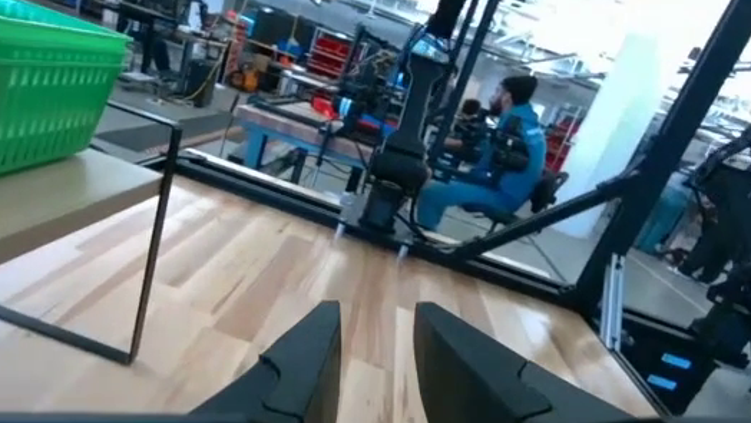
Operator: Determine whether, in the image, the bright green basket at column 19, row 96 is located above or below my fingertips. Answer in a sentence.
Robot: In the image, the bright green basket at column 19, row 96 is above the fingertips.
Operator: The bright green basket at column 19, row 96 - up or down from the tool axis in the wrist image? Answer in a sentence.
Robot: As shown by the wrist cam, the gripper reaches the bright green basket at column 19, row 96 in aim by moving up.
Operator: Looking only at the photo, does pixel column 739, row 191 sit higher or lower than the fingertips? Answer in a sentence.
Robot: In the photo, pixel column 739, row 191 appears higher than the fingertips.
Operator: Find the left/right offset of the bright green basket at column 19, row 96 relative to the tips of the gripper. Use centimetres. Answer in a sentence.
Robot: In the left-right direction, the bright green basket at column 19, row 96 is displaced from the claw by 14.5 cm to the left.
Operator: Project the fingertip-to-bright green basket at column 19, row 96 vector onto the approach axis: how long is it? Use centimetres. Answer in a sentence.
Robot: Moving straight along its axis, the tool tip reaches the level of the bright green basket at column 19, row 96 after 10.4 cm.
